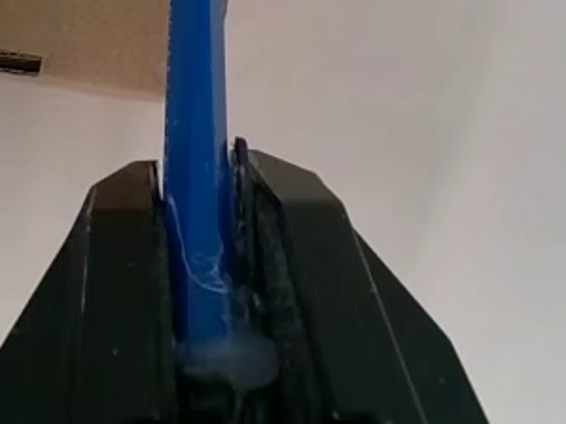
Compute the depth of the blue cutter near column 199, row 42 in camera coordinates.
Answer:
8.7 cm
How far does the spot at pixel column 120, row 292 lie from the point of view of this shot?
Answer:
6.6 cm
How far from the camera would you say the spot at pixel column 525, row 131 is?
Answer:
22.4 cm
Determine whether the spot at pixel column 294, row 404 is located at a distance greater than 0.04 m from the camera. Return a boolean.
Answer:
True
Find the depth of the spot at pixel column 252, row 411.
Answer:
6.9 cm
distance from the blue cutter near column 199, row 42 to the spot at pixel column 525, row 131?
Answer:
15.8 cm
